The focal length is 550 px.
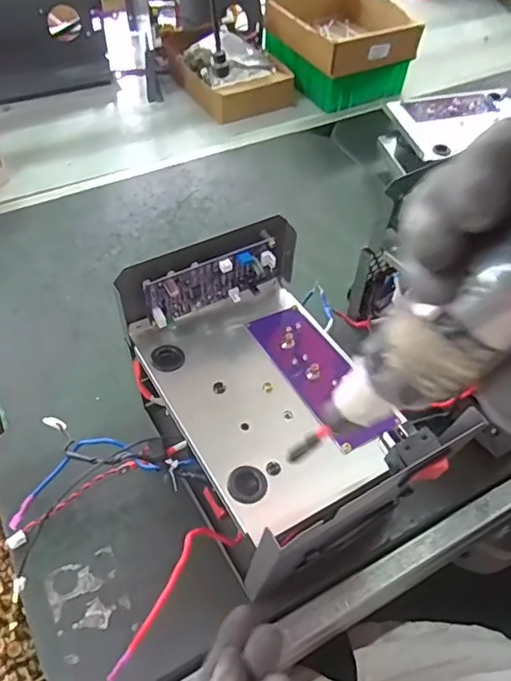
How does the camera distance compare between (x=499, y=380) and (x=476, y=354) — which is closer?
(x=476, y=354)

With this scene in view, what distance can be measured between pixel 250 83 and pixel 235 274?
54.8 centimetres

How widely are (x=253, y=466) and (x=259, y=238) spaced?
0.590 ft

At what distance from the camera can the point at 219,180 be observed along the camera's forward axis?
77.4cm

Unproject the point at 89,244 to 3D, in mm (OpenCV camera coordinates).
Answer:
(-211, -121, 689)

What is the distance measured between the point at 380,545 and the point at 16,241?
56.0 cm

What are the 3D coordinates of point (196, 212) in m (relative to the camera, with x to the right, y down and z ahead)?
(-0.080, -0.172, 0.731)

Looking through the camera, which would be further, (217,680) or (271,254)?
(271,254)

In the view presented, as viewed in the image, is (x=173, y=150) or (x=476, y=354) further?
(x=173, y=150)

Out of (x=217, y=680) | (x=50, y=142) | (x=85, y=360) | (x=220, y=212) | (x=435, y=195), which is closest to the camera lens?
(x=435, y=195)

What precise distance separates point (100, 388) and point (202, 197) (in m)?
0.328

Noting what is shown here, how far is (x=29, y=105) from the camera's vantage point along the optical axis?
2.943 feet

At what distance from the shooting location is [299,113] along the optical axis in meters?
0.909

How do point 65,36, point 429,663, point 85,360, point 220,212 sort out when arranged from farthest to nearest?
point 65,36
point 220,212
point 85,360
point 429,663

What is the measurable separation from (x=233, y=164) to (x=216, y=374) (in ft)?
1.559

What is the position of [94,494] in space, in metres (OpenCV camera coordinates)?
(-0.146, 0.139, 0.493)

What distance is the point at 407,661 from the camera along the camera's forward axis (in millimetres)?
509

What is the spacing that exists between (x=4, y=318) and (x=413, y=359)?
539mm

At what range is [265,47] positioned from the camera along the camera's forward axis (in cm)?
98.2

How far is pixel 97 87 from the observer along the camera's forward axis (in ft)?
3.166

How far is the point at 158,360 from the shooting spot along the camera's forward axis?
0.419 m

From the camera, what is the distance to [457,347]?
197mm

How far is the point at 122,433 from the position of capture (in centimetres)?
50.4
